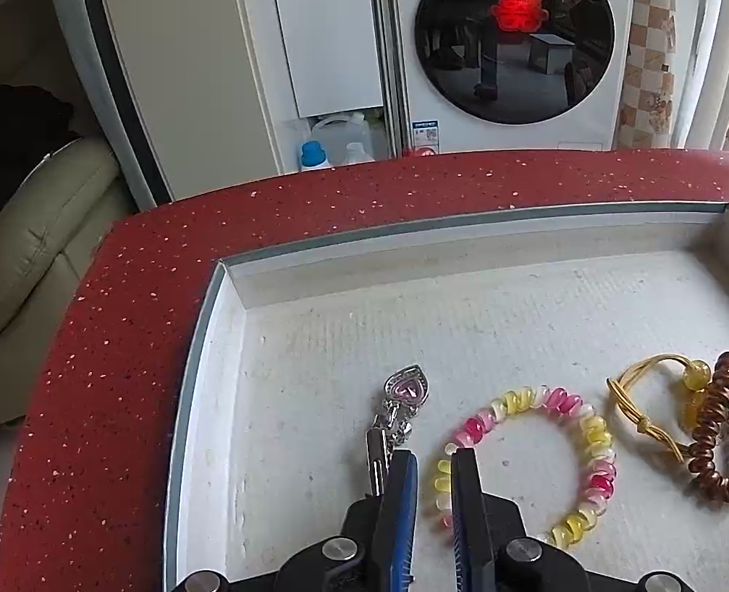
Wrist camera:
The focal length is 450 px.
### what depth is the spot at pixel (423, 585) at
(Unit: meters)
0.127

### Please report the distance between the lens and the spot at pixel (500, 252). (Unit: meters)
0.221

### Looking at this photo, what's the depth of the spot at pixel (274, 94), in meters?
0.904

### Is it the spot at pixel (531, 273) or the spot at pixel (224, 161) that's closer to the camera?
spot at pixel (531, 273)

